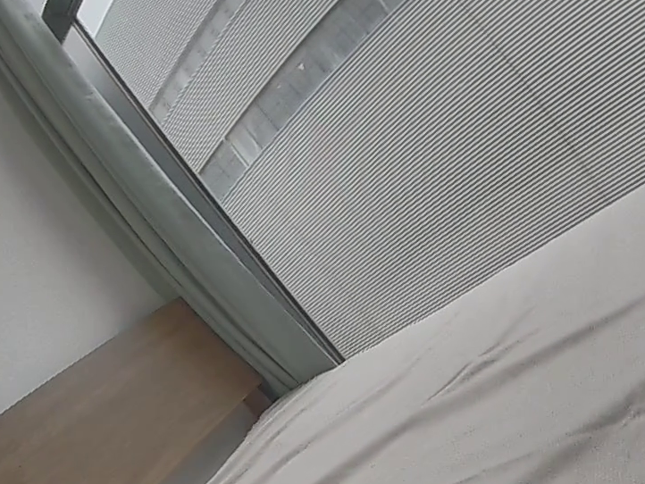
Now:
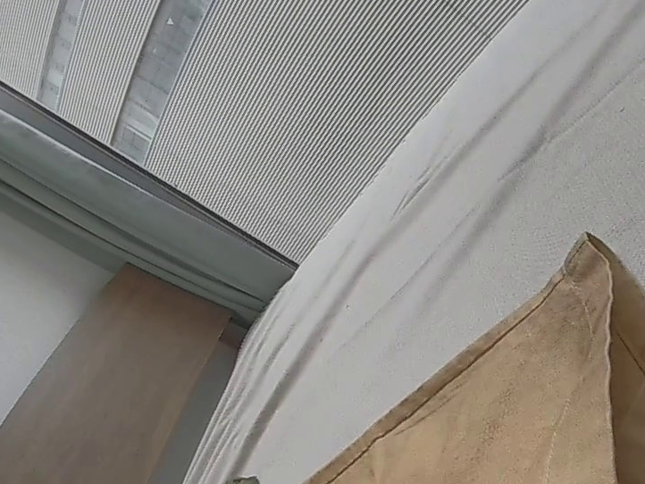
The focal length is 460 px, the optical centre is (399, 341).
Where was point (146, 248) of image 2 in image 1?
[202, 292]
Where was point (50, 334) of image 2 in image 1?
[84, 339]
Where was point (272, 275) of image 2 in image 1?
[313, 360]
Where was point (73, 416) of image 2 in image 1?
[76, 429]
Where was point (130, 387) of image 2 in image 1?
[140, 421]
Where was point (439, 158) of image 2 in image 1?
[512, 341]
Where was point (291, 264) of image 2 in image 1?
[335, 355]
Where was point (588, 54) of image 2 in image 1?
out of view
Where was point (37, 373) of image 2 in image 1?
[56, 374]
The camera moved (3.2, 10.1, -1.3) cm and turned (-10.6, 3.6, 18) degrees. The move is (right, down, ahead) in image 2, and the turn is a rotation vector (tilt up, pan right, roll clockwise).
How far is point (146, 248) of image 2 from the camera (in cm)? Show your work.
Same point in image 1: (202, 292)
Lens distortion: too large to triangulate
Depth by eye ≈ 128.3 cm
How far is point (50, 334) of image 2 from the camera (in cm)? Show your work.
Same point in image 1: (84, 339)
Lens distortion: too large to triangulate
Depth by eye ≈ 113.4 cm
